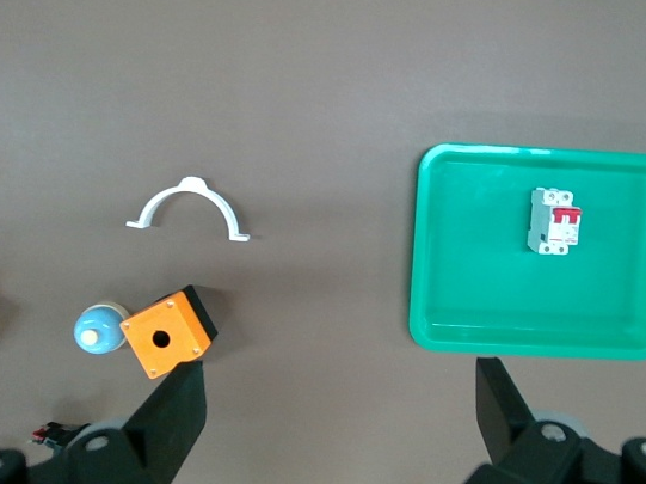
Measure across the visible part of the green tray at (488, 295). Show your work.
Actual size ≈ 26.4 cm
Edges: (541, 355), (552, 150)
Apparent size = √((552 - 541)² + (355 - 150)²) = 205 px
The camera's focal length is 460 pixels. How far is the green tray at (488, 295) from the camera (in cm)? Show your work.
Distance = focal length · actual size / apparent size = 460 · 26.4 / 205 = 59.2 cm
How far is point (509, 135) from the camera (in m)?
0.590
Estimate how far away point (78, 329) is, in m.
0.563
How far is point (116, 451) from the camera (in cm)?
10.1
